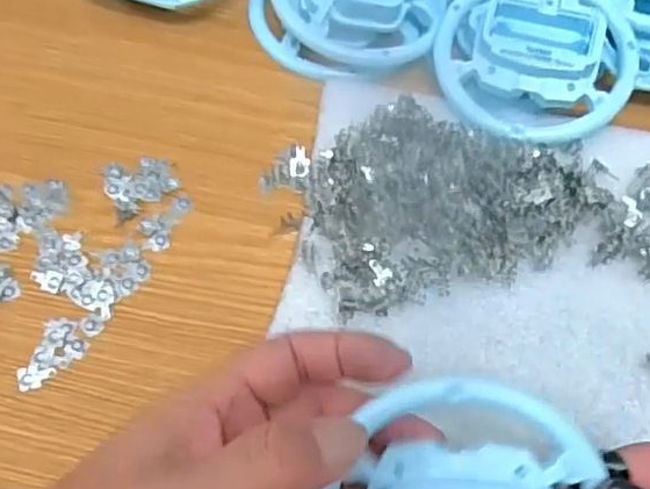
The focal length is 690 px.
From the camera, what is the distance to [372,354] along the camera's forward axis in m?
0.253

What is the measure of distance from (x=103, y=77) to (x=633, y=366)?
0.320 m

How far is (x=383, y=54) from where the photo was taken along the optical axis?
380 mm

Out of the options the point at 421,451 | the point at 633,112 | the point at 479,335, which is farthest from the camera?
the point at 633,112

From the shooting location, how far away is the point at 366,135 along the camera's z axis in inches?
14.02

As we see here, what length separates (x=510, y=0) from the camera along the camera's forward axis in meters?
0.371

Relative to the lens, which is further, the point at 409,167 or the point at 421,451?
the point at 409,167

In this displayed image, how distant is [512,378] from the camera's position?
1.014 ft

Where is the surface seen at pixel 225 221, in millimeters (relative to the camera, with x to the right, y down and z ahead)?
(-50, -11, 353)

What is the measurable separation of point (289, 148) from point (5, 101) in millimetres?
165

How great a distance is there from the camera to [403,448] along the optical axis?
233mm

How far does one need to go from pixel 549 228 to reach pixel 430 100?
93 millimetres

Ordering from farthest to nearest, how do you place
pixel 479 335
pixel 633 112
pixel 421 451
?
1. pixel 633 112
2. pixel 479 335
3. pixel 421 451

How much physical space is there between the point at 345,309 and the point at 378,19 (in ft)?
0.553

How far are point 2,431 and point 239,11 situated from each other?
10.36 inches

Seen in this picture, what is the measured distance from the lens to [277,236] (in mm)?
348

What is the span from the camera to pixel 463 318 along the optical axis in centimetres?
32.0

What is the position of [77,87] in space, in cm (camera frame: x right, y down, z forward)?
(-14.0, -8.7, 40.0)

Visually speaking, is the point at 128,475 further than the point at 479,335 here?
No

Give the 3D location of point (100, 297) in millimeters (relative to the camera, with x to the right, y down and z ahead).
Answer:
(-108, 26, 331)

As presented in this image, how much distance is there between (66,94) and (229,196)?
11.8 cm

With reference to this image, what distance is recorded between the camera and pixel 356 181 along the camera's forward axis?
0.342 m

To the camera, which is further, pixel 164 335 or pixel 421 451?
pixel 164 335
